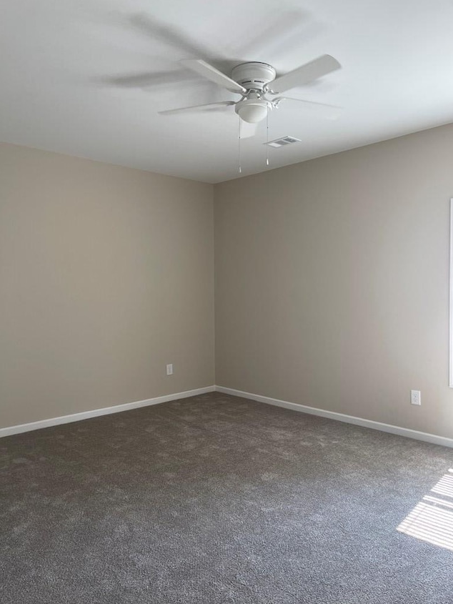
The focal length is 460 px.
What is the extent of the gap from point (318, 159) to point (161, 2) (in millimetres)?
2851

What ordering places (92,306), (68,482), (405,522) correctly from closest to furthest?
(405,522)
(68,482)
(92,306)

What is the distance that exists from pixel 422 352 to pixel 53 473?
3.04m

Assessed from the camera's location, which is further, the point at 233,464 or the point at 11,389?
the point at 11,389

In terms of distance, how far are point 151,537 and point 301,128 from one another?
3.09 metres

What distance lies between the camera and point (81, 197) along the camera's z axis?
461 centimetres

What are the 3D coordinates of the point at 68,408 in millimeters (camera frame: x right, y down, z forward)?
(-1547, 1046, 4563)

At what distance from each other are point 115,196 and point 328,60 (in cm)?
317

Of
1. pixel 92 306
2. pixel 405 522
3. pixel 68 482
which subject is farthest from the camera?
pixel 92 306

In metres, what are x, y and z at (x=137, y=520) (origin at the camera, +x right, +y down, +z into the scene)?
(-0.50, 1.24, 2.63)

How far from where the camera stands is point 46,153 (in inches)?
171

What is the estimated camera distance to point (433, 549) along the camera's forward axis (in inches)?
92.2

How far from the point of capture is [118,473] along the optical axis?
3289 millimetres

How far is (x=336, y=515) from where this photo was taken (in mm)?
2674

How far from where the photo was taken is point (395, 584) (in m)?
2.06

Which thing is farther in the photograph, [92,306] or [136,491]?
[92,306]

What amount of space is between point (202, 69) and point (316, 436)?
3046 mm

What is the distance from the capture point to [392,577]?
2.10m

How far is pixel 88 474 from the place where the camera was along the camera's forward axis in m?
3.27

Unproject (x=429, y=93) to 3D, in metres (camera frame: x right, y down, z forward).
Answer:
(1.33, -1.37, 3.05)

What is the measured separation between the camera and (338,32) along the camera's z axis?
7.56ft

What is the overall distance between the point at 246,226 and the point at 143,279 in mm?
1333

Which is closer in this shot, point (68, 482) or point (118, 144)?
point (68, 482)
